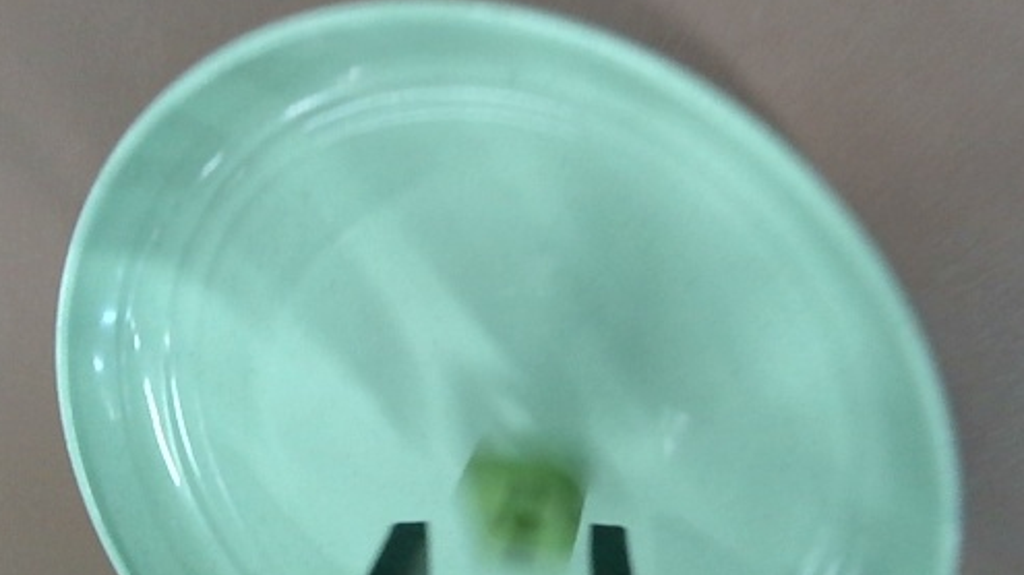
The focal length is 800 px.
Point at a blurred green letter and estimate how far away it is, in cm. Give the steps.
Location: (522, 505)
Opposite edges: (507, 560), (534, 437)
Apparent size = √((534 − 507)² + (560 − 437)²) = 126 px
Real size ≈ 2.8 cm
Depth = focal length × real size / apparent size = 800 × 2.8 / 126 = 17.8 cm
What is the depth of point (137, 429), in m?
0.202
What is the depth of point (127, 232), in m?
0.178
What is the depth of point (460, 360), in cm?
18.5
